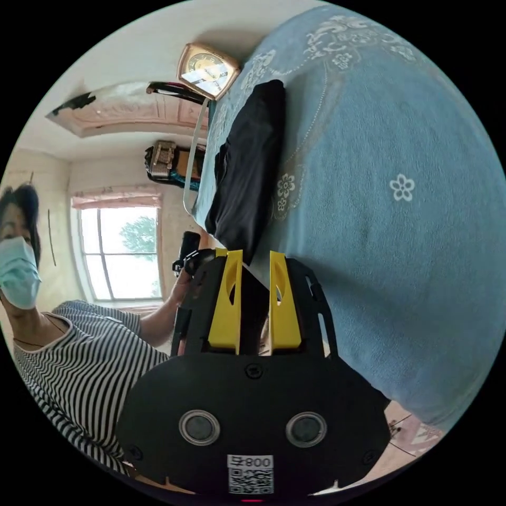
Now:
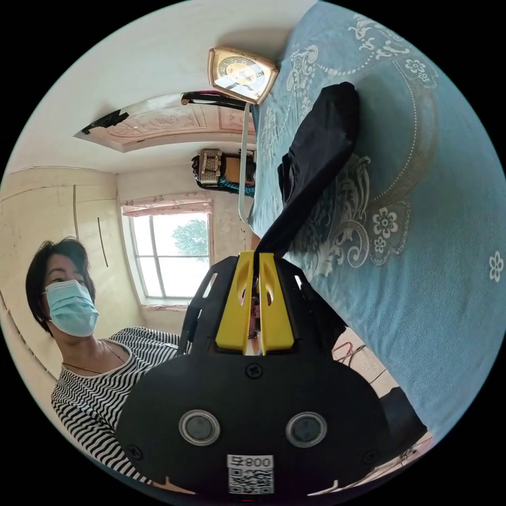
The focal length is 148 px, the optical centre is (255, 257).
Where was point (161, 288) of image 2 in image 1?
[109, 290]
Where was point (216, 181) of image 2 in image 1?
[167, 174]
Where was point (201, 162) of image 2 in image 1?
[154, 153]
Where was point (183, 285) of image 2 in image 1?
[131, 286]
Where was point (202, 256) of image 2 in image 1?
[150, 254]
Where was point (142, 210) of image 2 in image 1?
[91, 202]
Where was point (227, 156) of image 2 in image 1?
[181, 149]
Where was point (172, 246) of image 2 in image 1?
[119, 244]
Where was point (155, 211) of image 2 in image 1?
[103, 204]
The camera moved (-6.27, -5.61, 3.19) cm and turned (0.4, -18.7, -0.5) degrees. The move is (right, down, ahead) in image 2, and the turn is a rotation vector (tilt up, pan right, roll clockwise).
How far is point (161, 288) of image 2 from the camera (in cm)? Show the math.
Match in image 1: (109, 290)
Lens distortion: too large to triangulate
Depth by eye ≈ 386.4 cm
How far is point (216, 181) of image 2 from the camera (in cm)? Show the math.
Match in image 1: (167, 174)
Lens distortion: too large to triangulate
Depth by eye ≈ 216.9 cm
